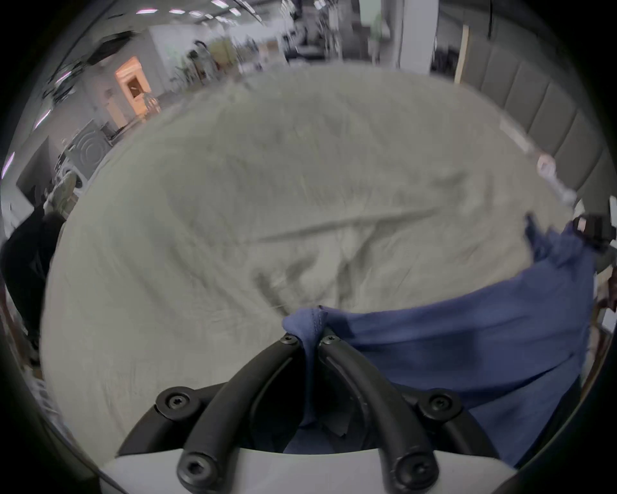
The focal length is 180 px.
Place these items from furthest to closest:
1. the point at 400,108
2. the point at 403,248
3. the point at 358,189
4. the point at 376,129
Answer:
the point at 400,108, the point at 376,129, the point at 358,189, the point at 403,248

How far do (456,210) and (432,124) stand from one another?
202 mm

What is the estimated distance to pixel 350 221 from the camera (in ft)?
0.477

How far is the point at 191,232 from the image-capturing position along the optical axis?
0.155 meters

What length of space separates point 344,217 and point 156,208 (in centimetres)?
21.9

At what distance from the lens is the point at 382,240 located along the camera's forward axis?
0.139m

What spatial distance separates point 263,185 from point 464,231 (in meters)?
0.204

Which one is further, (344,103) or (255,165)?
(344,103)

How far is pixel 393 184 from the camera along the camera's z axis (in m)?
0.161

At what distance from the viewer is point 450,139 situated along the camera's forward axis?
20.5 cm

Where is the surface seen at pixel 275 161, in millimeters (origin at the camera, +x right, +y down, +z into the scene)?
(-36, -94, 183)

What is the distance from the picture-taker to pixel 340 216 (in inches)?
5.82

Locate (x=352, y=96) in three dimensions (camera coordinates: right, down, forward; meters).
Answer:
(0.084, -0.288, 0.265)

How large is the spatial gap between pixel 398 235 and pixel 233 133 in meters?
0.263

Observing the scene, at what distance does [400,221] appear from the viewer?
0.470ft

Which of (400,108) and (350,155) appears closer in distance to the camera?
(350,155)

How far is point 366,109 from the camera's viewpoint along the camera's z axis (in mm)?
238

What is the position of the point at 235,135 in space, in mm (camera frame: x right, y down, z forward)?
(-107, -163, 220)

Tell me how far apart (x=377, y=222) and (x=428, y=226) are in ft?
0.162

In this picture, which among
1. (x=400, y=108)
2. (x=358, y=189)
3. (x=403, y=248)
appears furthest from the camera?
(x=400, y=108)

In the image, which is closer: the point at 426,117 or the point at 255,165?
the point at 255,165

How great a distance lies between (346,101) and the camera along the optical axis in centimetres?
25.3

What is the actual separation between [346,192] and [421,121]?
0.789 feet
